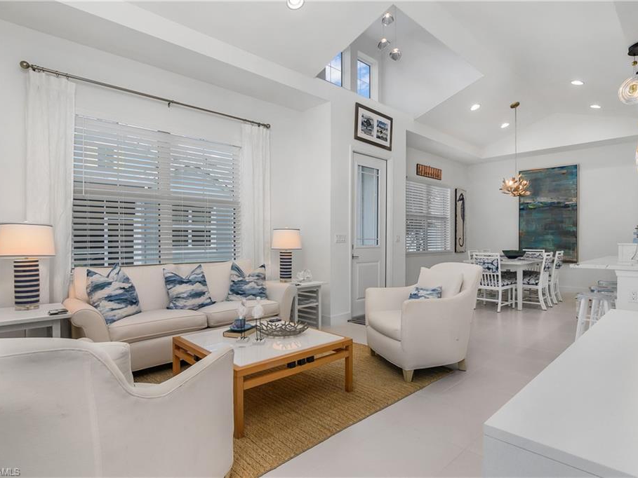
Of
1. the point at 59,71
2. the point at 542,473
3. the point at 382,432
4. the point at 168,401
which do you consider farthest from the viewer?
the point at 59,71

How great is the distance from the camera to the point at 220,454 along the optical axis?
5.13ft

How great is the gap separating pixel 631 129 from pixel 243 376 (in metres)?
7.61

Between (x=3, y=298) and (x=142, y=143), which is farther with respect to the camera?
(x=142, y=143)

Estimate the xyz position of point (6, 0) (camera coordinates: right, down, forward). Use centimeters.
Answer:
(-231, -177, 282)

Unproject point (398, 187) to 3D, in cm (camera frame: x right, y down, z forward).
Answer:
(124, -81, 576)

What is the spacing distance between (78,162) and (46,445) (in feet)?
10.3

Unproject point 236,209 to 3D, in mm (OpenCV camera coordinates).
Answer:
(-1005, -365, 4568)

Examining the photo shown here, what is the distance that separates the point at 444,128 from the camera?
6703 mm

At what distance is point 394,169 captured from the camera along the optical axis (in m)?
5.70

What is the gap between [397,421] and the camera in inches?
87.9

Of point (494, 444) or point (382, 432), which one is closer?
point (494, 444)

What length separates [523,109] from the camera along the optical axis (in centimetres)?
669

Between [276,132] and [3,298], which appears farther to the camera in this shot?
[276,132]

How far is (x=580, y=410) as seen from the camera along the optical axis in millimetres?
668

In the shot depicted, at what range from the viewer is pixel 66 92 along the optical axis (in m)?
3.30

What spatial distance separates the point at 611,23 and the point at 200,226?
16.3 feet

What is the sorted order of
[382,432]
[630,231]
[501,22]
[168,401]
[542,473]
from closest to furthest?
[542,473] < [168,401] < [382,432] < [501,22] < [630,231]

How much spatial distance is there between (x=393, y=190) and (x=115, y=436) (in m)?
5.04

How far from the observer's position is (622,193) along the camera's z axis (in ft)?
21.9

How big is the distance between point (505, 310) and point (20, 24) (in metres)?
6.62

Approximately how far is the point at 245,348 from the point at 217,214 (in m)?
2.32

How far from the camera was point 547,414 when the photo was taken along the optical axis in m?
0.65
